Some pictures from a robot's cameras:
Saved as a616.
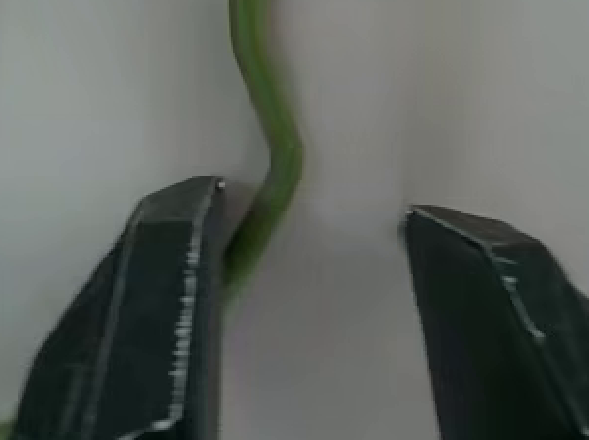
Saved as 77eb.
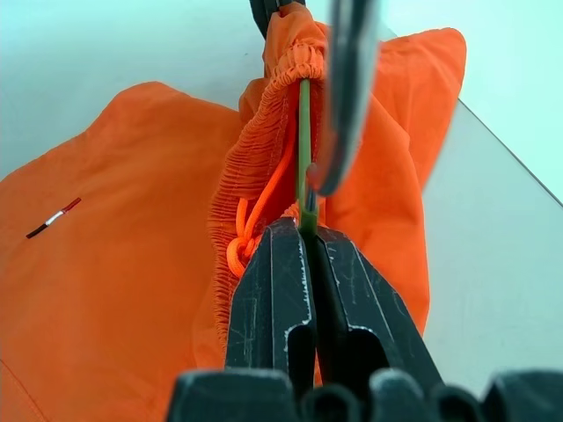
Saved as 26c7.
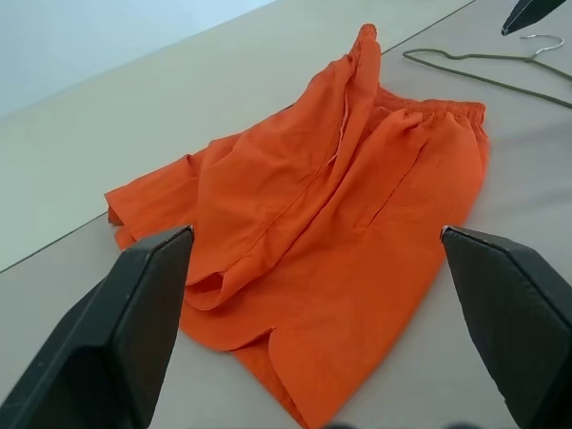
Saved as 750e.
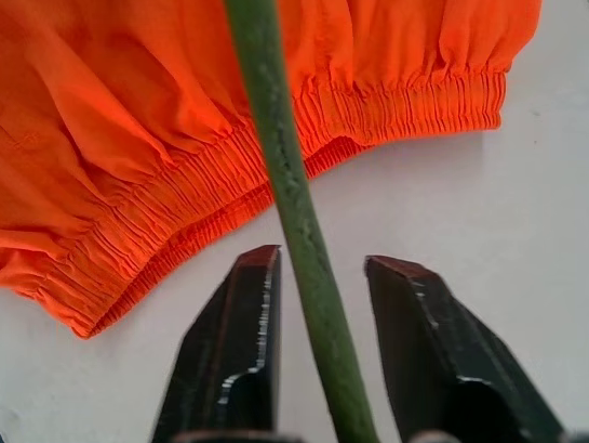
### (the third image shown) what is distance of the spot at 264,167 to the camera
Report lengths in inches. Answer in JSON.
{"estimate_in": 12.9}

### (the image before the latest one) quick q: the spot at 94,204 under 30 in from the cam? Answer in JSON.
{"estimate": true}

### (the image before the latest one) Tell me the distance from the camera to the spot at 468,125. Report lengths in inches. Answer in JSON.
{"estimate_in": 14.6}

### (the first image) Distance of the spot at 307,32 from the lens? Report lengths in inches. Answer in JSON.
{"estimate_in": 4.1}

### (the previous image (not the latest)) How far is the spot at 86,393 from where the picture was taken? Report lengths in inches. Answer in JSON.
{"estimate_in": 2.3}

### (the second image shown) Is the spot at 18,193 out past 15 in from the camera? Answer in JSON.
{"estimate": false}

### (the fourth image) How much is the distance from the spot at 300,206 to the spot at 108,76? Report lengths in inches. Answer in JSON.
{"estimate_in": 5.4}

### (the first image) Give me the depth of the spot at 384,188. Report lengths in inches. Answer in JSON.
{"estimate_in": 4.2}

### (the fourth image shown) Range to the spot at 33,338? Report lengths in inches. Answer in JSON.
{"estimate_in": 7.3}

